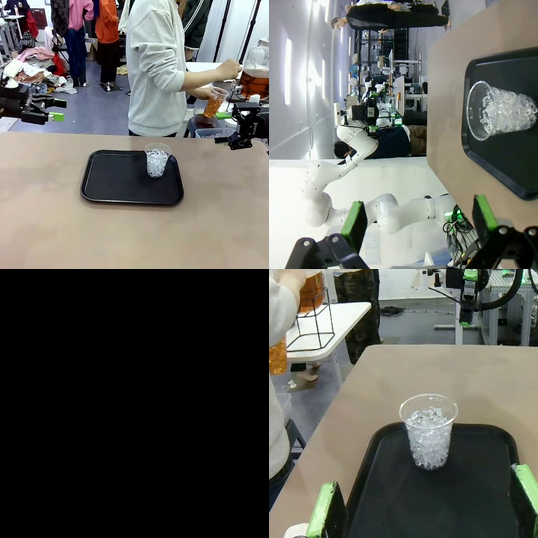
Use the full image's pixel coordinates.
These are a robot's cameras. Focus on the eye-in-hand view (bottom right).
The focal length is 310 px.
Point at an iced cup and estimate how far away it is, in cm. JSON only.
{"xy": [428, 431], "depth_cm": 45.9}
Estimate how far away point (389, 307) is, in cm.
414.7
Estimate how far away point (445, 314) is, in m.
3.814
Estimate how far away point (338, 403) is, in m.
0.691
